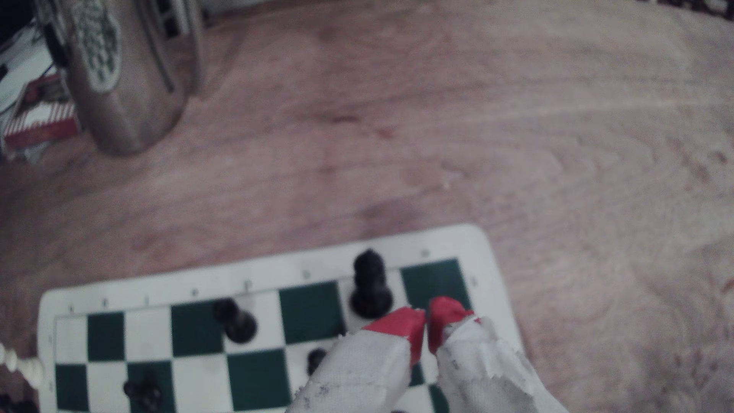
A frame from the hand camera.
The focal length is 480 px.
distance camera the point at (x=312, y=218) 30.6 centimetres.
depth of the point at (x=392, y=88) 37.7 centimetres.
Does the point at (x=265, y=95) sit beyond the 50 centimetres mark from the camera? No.
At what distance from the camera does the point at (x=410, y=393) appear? 24.2 centimetres.
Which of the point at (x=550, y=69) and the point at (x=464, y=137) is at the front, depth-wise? The point at (x=464, y=137).
